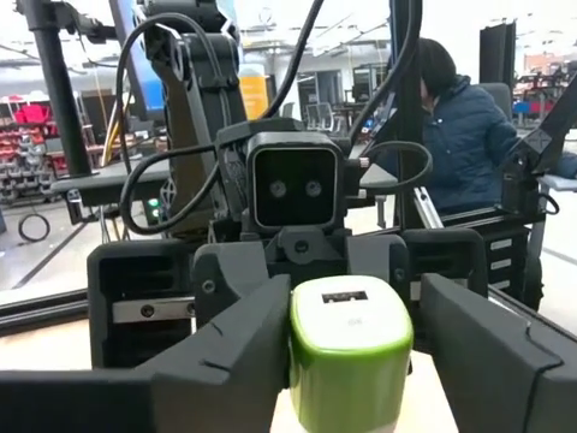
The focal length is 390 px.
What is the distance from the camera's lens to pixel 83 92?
161.91 inches

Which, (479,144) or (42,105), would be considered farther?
(42,105)

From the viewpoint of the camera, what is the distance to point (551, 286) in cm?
198.5

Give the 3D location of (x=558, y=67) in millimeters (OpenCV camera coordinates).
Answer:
(3029, -1672, 4100)

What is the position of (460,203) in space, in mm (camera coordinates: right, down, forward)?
(558, -41, 1214)

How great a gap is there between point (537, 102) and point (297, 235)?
5.08 m

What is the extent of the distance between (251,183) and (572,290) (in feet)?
7.71

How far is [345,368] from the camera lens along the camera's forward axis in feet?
0.25

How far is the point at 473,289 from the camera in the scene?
0.18m

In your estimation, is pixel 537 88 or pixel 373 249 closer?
pixel 373 249

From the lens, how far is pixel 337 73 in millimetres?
4241

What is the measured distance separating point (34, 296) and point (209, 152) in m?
0.48

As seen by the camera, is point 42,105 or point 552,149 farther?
point 42,105

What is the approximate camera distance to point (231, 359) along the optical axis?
0.06 m

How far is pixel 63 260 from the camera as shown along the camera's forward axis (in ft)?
11.01

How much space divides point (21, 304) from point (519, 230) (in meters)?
0.83

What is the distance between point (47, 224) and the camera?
13.771ft

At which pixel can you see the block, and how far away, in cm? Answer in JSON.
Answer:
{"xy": [349, 343], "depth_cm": 7.6}
